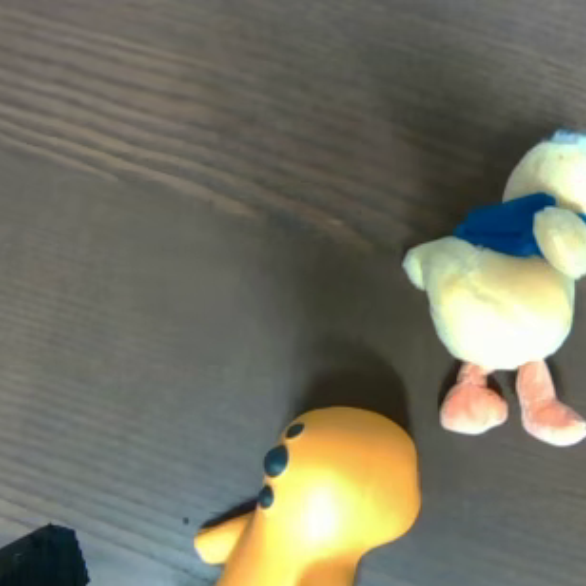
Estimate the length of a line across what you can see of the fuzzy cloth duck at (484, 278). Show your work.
Physical size ~ 8.3 cm
Endpoints: (403, 269), (573, 289)
Apparent size = sqrt((573 - 403)**2 + (289 - 269)**2) = 171 px
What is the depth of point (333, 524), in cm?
24.1
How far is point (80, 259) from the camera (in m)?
0.313
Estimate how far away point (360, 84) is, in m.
0.340
